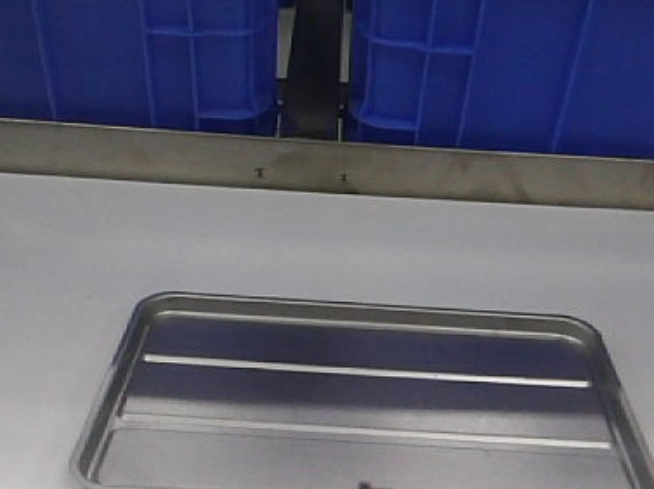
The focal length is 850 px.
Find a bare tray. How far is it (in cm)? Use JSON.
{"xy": [104, 432], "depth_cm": 36.3}
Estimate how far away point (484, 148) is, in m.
0.578
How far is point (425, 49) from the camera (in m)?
0.533
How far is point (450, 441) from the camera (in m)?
0.375
